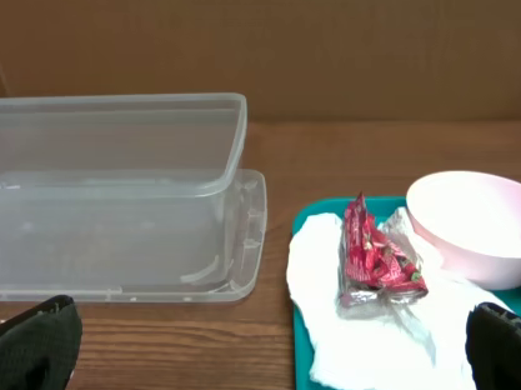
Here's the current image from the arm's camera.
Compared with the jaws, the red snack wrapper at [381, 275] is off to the right.
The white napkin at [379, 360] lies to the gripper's right.
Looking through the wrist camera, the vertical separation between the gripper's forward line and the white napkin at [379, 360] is 14.2 centimeters down.
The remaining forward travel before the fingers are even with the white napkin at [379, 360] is 10.4 centimeters.
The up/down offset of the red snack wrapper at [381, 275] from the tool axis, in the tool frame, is 12.5 centimeters down.
